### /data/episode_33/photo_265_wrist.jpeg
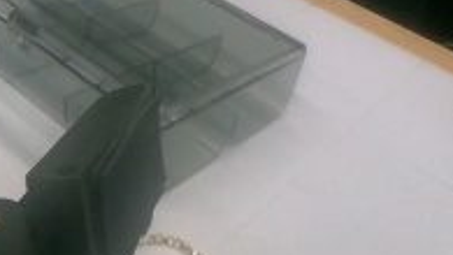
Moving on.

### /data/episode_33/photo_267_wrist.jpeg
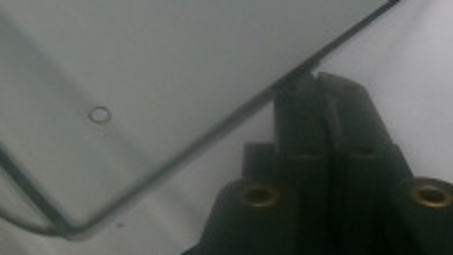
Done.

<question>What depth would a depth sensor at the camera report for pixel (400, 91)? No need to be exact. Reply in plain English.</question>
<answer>About 12 cm.</answer>
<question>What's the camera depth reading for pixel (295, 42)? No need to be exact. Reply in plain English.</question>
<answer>Pixel (295, 42) sits about 12 cm away.</answer>
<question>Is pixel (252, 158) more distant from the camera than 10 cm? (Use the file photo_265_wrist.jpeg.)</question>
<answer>Yes</answer>
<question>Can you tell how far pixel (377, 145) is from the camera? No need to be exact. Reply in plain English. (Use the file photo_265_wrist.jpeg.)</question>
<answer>Pixel (377, 145) sits about 31 cm away.</answer>
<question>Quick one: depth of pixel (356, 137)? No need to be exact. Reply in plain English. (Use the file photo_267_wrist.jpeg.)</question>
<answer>I'd estimate 8 cm.</answer>
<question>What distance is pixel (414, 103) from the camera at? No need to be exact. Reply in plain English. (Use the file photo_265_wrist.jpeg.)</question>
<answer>Somewhere near 37 cm.</answer>
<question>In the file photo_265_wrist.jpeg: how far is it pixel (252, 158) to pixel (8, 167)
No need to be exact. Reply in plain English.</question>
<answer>About 12 cm.</answer>
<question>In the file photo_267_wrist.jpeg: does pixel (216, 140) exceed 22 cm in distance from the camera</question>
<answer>No</answer>
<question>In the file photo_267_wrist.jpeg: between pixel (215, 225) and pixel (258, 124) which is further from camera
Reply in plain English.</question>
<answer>Pixel (258, 124) is further away.</answer>
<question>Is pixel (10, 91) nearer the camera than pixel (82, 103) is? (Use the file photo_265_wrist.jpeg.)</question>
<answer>No</answer>
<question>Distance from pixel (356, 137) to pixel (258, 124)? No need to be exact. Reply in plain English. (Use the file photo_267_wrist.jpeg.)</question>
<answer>Straight line: 3 cm.</answer>
